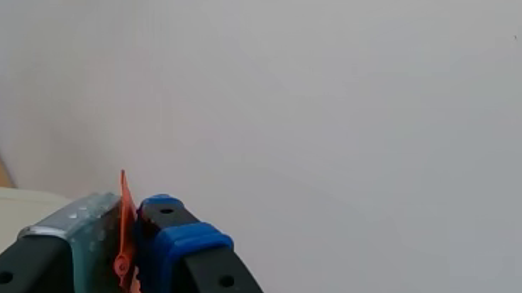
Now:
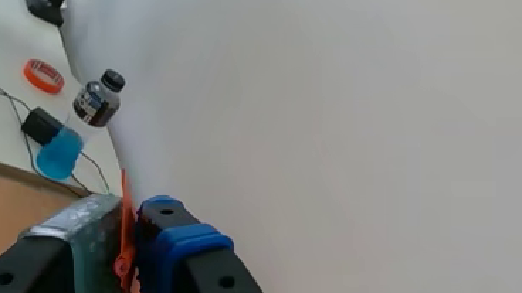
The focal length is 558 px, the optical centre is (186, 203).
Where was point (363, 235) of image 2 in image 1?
[165, 78]
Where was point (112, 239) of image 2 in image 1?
on the gripper
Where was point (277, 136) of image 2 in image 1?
[86, 1]
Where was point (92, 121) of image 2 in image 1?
out of view
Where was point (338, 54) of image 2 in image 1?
out of view
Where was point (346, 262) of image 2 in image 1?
[154, 105]
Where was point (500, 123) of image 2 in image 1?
out of view
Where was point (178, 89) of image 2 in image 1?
out of view
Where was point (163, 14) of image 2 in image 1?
out of view
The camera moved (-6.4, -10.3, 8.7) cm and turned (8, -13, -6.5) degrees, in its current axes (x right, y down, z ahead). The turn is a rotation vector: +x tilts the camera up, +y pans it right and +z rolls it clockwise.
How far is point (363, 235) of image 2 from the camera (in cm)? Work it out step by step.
In image 1: (165, 78)
Lens distortion: small
Corrected for the turn = (165, 78) rotated by (-8, 13, 6.5) degrees = (302, 162)
Parallax in y = 162 - 235 = -73 px
Pixels from centre = 162 - 203 = -41 px
Depth = (focal length × move down - pixels from centre × move ahead) / parallax = (558 × (-10.3) - (-41) × 8.7) / (-73) = (-5747.4 - (-356.7)) / (-73) = -5390.7 / (-73) = 73.8 cm
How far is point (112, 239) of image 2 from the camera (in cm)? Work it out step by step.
In image 1: it moves with the camera, so can't triangulate
Estimated depth ≈ 12.4 cm
